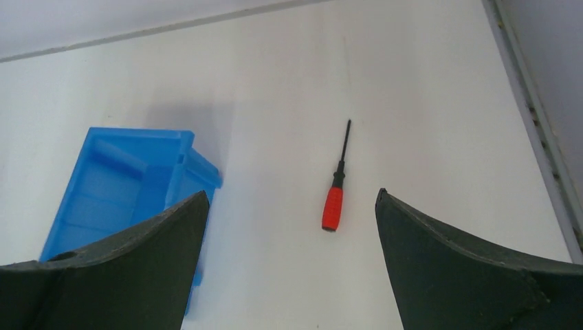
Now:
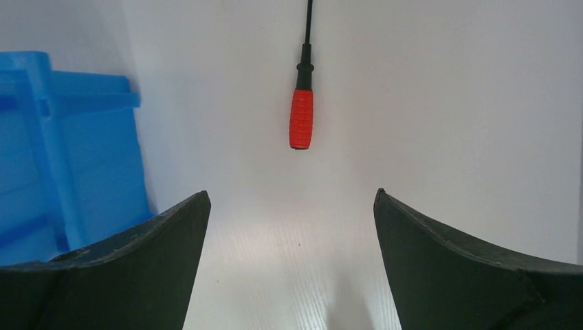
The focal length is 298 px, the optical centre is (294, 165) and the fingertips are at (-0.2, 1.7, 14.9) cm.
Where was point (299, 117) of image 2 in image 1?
[331, 206]
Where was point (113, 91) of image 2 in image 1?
[210, 172]
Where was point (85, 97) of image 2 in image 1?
[199, 164]
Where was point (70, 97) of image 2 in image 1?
[194, 160]
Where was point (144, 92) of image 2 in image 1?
[225, 180]
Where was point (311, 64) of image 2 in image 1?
[343, 173]
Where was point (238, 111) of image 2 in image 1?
[287, 200]
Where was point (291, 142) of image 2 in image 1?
[322, 223]
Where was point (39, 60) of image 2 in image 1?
[190, 135]
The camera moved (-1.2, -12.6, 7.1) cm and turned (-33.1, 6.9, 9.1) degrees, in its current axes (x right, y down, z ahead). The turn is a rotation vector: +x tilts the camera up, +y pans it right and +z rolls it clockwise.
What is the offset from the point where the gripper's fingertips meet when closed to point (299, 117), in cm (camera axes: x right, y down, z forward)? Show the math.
Same point in image 1: (331, 206)
Lens distortion: small
With the camera's turn undone = (331, 206) rotated by (33.1, -6.9, -9.1) degrees = (288, 21)
Parallax in y = 21 - 117 = -96 px
Pixels from centre = 21 - 165 = -144 px
Depth = (focal length * move down - pixels from centre * move ahead) / parallax = (298 * (-12.6) - (-144) * 7.1) / (-96) = (-3754.8 - (-1022.4)) / (-96) = -2732.4 / (-96) = 28.5 cm
Right of the camera = (x - centre x) * depth / focal length = (299 - 294) * 28.5 / 298 = 0.5 cm
Down from the camera = (y - centre y) * depth / focal length = (117 - 165) * 28.5 / 298 = -4.6 cm
From the fingertips = (right, down, depth) - fingertips = (0.5, -4.6, 28.5) - (-0.2, 1.7, 14.9) = (0.7, -6.3, 13.6) cm
Would closing now pinch that exact spot? no
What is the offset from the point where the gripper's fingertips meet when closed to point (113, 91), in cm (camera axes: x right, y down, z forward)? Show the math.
Same point in image 1: (210, 172)
Lens distortion: small
With the camera's turn undone = (210, 172) rotated by (33.1, -6.9, -9.1) degrees = (138, -2)
Parallax in y = -2 - 91 = -93 px
Pixels from centre = -2 - 165 = -167 px
Depth = (focal length * move down - pixels from centre * move ahead) / parallax = (298 * (-12.6) - (-167) * 7.1) / (-93) = (-3754.8 - (-1185.7)) / (-93) = -2569.1 / (-93) = 27.6 cm
Right of the camera: about -17.0 cm
Down from the camera: about -6.9 cm
From the fingertips = (right, down, depth) - fingertips = (-17.0, -6.9, 27.6) - (-0.2, 1.7, 14.9) = (-16.8, -8.6, 12.7) cm
Would closing now pinch that exact spot? no
